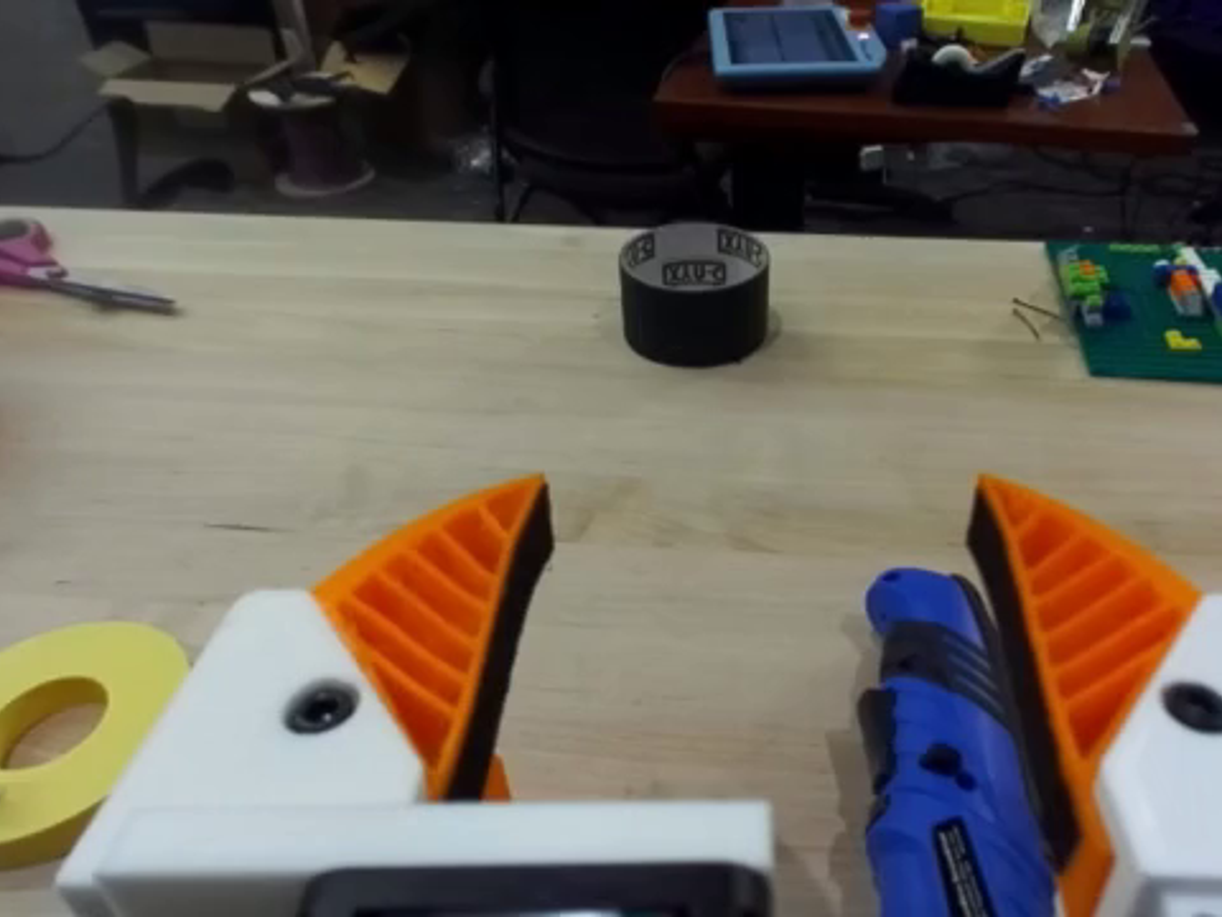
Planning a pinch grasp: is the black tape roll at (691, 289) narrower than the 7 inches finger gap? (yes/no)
Yes.
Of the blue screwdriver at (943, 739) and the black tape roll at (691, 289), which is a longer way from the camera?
The black tape roll is more distant.
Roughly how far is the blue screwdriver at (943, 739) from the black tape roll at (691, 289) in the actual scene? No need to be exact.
About 29 centimeters, straight-line.
